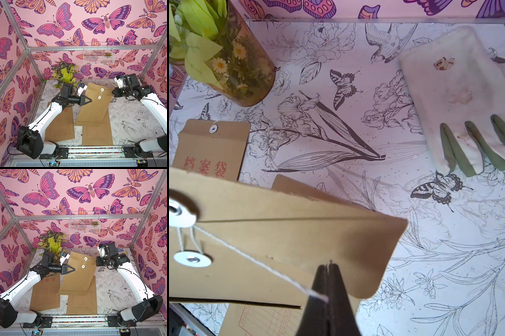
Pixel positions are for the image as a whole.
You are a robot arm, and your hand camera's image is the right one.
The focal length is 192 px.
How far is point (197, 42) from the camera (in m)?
0.249
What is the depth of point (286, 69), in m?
0.481
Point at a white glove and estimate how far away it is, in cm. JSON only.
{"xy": [472, 104], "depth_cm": 32.6}
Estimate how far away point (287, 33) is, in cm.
50.4
